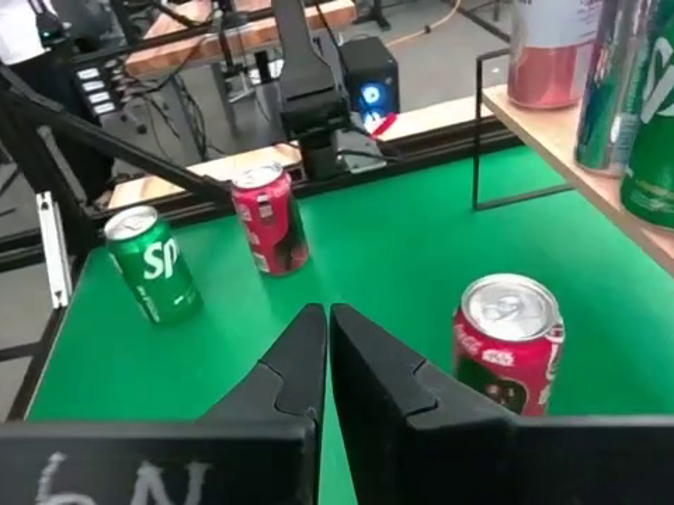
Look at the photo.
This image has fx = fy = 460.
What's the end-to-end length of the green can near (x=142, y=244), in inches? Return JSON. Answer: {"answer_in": 5}
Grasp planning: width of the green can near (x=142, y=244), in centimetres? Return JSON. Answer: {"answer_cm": 6}
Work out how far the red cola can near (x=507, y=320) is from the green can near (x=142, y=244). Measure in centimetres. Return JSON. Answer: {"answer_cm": 32}
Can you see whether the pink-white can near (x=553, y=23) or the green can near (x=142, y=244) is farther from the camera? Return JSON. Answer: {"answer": "green can"}
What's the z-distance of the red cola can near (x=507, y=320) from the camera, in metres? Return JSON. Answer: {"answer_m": 0.27}
